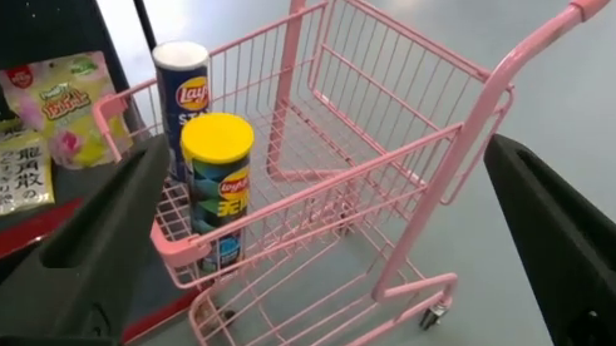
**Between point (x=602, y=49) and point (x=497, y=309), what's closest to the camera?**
Point (x=497, y=309).

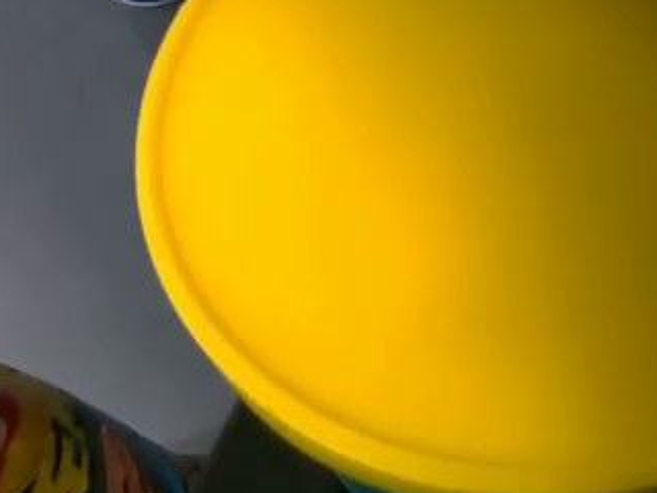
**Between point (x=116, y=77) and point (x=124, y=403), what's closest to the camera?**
Point (x=124, y=403).

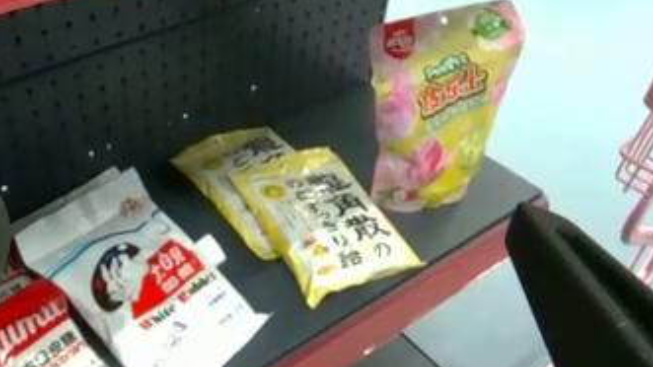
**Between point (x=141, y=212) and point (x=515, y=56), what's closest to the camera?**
Point (x=141, y=212).

